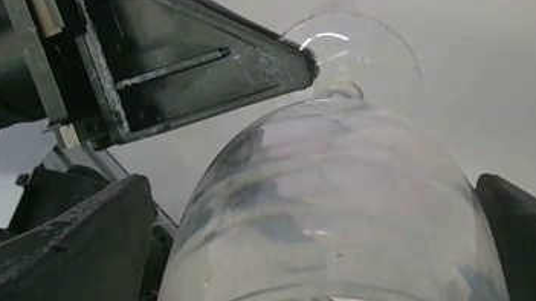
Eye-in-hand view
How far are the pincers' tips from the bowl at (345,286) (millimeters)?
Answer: 69
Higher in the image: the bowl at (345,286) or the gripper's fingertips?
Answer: the gripper's fingertips
